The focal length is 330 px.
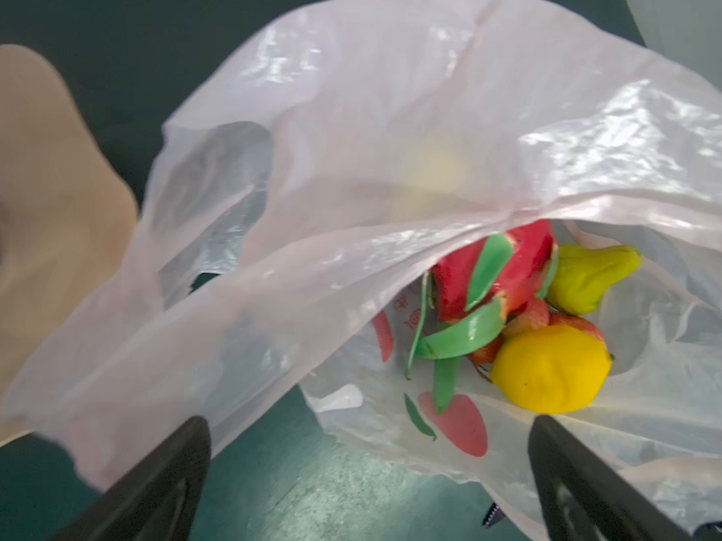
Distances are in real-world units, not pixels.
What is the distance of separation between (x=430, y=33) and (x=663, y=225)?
3.93 inches

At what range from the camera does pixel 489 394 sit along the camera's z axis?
280mm

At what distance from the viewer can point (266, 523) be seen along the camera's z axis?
10.44 inches

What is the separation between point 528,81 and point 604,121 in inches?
1.05

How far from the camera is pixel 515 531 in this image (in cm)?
32.9

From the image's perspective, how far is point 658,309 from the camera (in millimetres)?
292

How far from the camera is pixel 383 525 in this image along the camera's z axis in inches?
11.46

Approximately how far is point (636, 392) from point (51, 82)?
0.440 metres

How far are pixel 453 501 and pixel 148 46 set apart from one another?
0.448m

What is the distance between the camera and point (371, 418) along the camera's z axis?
0.227m

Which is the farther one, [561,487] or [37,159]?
[37,159]

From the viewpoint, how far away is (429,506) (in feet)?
0.998

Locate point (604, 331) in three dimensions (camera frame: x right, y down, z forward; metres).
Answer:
(0.232, 0.053, 0.312)

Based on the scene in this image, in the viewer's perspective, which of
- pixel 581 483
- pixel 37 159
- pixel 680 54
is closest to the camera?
pixel 581 483

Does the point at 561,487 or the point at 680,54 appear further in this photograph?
the point at 680,54

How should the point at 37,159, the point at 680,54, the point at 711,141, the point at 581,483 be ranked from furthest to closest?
the point at 680,54
the point at 37,159
the point at 711,141
the point at 581,483

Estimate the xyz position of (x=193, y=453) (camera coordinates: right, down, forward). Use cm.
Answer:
(-4.3, 4.3, 8.9)

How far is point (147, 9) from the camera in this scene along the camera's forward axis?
265 millimetres

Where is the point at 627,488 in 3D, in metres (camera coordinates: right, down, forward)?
(0.054, 0.041, 0.068)

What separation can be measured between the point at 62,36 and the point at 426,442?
38.5 cm

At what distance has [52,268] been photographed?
0.222 metres

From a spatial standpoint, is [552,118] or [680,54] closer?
[552,118]

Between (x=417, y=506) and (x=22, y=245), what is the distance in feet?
1.153
